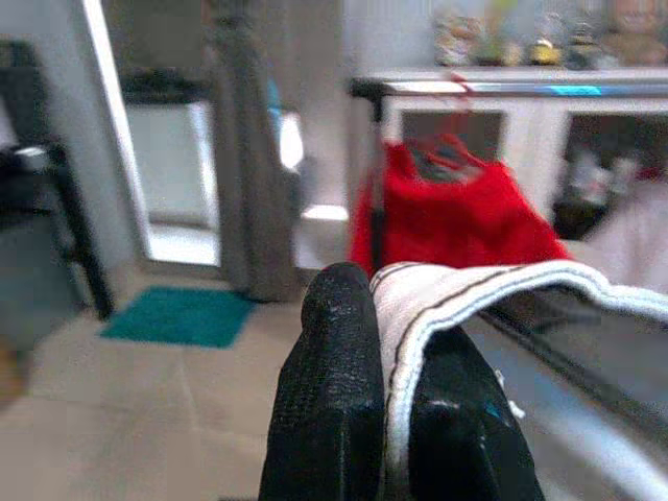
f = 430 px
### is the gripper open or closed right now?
closed on some fabric

### If you stretched a string from the point at 561,167 straight to the point at 565,49, how long would it be? (Unit: mm) Answer in JSON.
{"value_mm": 333}

### Next: the garment at 491,287 or the point at 508,221, which is closer to the camera? Answer in JSON.
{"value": "garment at 491,287"}

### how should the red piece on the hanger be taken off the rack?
lift the hanger up off the rail first so the fabric doesn't get yanked or stretched.

### Calculate the distance from the garment at 491,287 to the point at 508,221. (Unit: mm) Answer in JSON.
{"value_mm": 433}

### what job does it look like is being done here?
handling clothes near a rack

### In terms of depth, which comes first from the camera: the point at 565,49 or the point at 386,391? Answer in JSON.
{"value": "point at 386,391"}

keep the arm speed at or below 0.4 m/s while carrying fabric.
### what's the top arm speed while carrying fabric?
0.4 m/s

